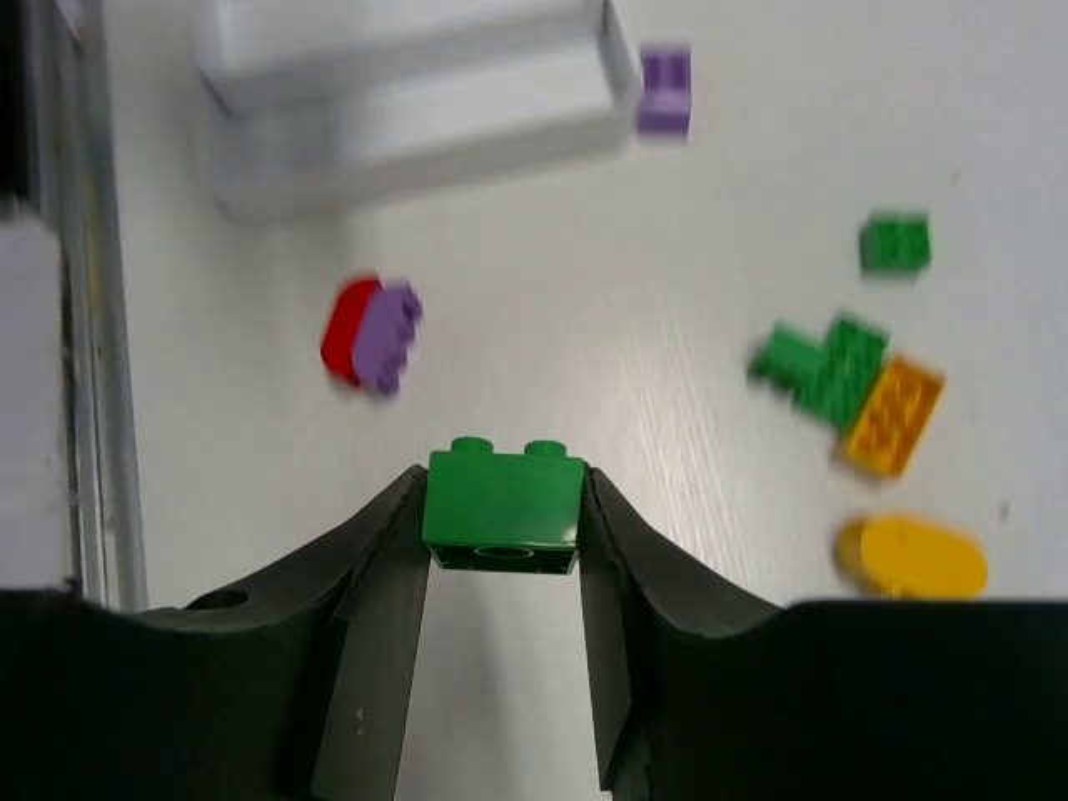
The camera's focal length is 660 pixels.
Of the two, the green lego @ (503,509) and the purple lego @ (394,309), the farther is the purple lego.
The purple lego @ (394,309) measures 3.1cm across.
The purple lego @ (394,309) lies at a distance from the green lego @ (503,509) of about 26.2cm.
